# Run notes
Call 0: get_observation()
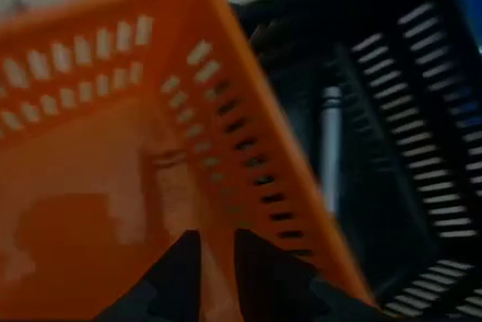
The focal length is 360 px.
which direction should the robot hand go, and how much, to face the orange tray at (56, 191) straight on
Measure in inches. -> left 2.5 inches and up 0.2 inches
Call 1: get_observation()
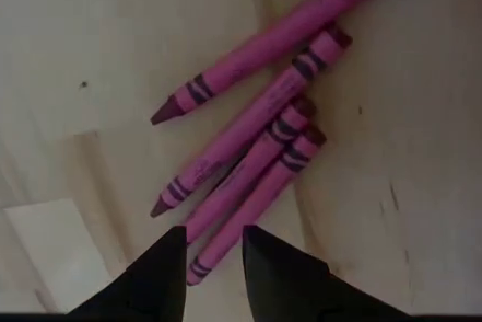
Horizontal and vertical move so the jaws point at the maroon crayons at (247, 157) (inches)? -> right 0.4 inches and up 0.9 inches
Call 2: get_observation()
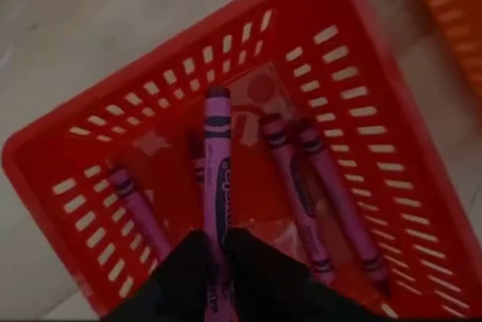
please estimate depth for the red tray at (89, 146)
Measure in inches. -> 5.5 inches
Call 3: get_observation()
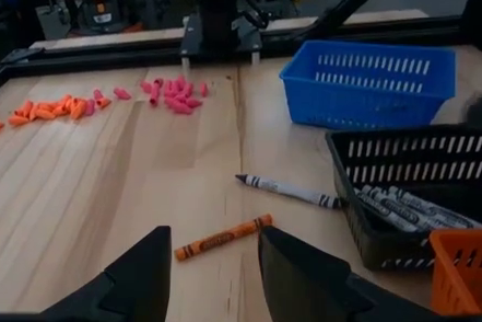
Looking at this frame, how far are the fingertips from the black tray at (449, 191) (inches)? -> 10.7 inches
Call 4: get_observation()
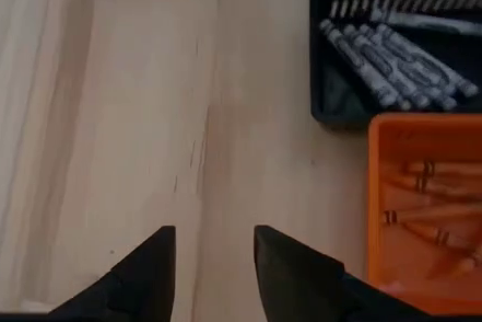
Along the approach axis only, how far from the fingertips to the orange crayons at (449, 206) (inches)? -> 4.5 inches
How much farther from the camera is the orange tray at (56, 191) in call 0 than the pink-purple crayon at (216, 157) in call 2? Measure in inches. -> 1.7 inches
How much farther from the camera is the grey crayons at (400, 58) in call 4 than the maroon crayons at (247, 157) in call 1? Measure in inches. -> 5.0 inches
